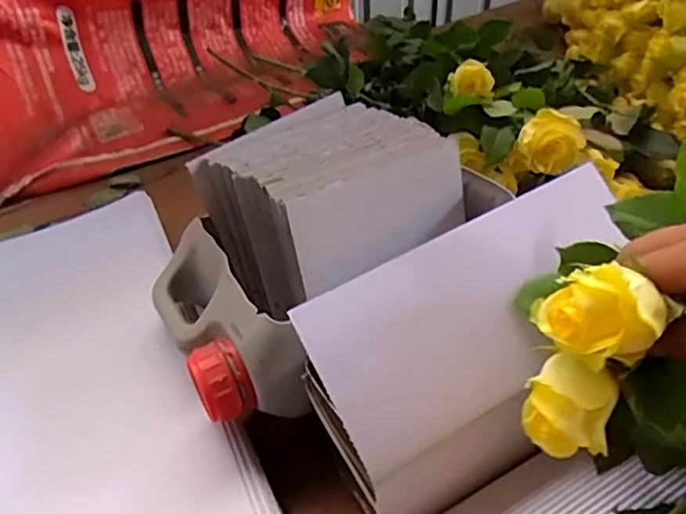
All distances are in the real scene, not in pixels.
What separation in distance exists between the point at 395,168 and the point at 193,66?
657 mm

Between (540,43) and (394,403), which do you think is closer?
(394,403)

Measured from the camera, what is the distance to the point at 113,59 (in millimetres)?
962

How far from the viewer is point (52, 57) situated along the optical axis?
920 mm

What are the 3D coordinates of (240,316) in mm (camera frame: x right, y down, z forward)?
(-73, 42, 432)

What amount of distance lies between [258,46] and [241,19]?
0.187 ft

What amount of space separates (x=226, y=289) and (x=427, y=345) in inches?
7.61

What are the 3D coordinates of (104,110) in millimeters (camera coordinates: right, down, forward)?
(-353, -218, 907)

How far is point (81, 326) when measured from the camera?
0.56 m

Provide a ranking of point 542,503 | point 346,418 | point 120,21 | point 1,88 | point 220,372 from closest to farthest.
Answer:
1. point 346,418
2. point 542,503
3. point 220,372
4. point 1,88
5. point 120,21

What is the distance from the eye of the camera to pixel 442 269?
326 mm

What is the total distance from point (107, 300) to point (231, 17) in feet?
2.18

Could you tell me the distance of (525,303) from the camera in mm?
322

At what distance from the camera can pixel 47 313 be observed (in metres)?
0.56

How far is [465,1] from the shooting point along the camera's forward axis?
1.47 meters

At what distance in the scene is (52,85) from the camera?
904mm

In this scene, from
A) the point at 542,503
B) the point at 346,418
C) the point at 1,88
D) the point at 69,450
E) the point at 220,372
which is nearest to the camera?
the point at 346,418

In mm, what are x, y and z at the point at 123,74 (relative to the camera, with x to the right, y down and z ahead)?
(-344, -285, 959)

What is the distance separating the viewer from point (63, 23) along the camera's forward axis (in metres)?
0.93

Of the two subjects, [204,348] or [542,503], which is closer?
[542,503]

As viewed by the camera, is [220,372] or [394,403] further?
[220,372]

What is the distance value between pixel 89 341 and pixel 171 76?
1.911 feet

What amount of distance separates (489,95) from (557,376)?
17.20 inches
